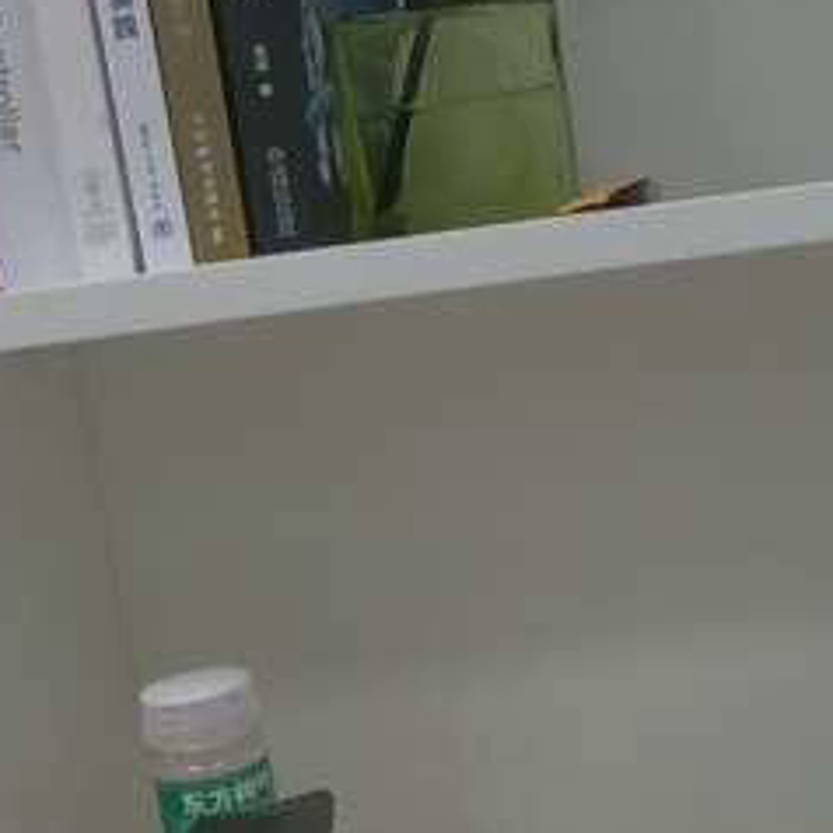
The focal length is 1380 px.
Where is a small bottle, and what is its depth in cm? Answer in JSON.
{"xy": [204, 712], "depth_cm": 47.3}
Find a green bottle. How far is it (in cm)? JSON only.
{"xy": [453, 78], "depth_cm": 52.6}
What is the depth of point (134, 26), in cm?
46.4
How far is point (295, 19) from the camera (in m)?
0.473
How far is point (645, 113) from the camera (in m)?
0.652
